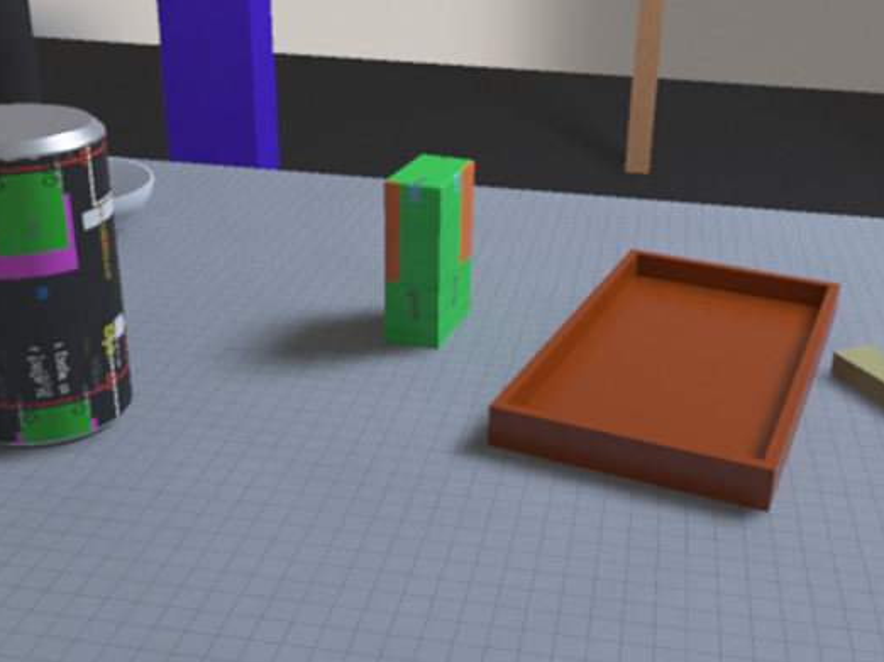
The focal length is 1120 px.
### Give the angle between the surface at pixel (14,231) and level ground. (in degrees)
90 deg

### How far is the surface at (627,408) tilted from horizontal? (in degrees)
0 deg

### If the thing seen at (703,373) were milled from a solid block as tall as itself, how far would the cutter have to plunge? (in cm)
1.3cm

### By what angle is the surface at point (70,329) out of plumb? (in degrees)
0 deg

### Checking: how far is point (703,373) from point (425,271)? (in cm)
13.5cm

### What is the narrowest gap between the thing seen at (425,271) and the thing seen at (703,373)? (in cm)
5.6cm

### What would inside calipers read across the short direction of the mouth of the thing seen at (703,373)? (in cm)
10.3cm

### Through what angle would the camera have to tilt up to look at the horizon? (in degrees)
24 deg

